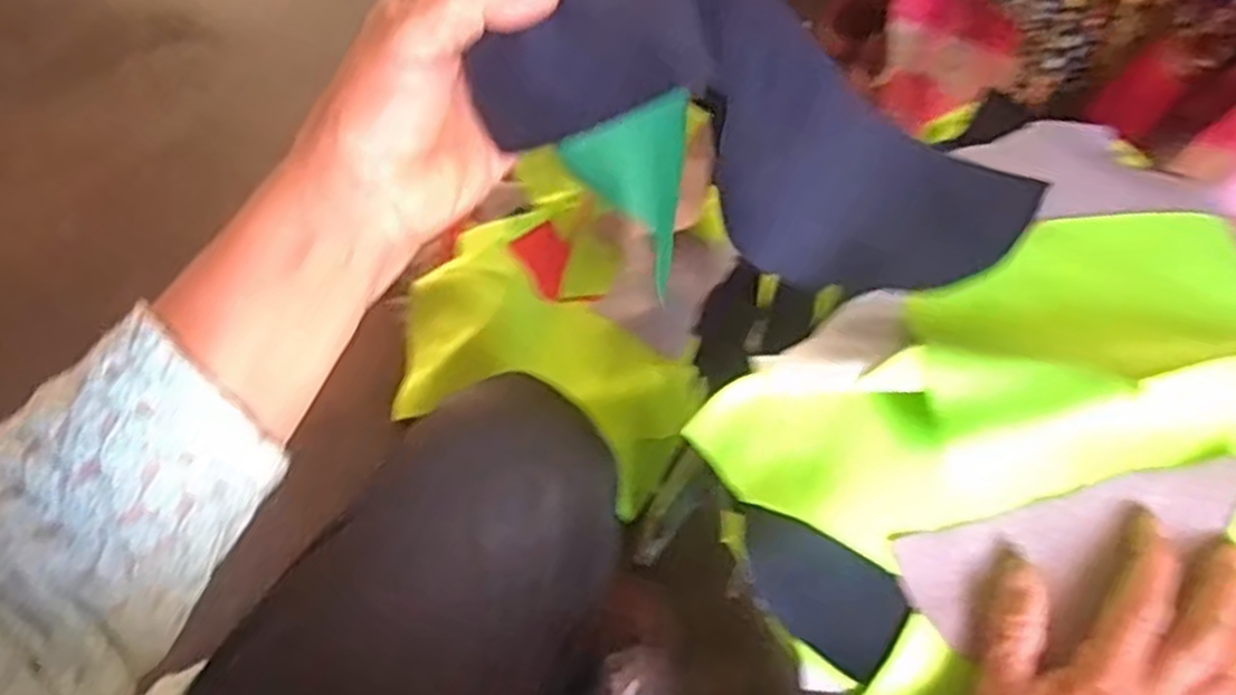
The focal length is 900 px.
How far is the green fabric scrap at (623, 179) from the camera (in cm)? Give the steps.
Edge pixels: (681, 87), (659, 297)
Actual size: about 8.3 cm
Apparent size = sqrt((681 - 659)^2 + (297 - 87)^2) = 211 px
Distance = focal length * actual size / apparent size = 900 * 8.3 / 211 = 35.4 cm
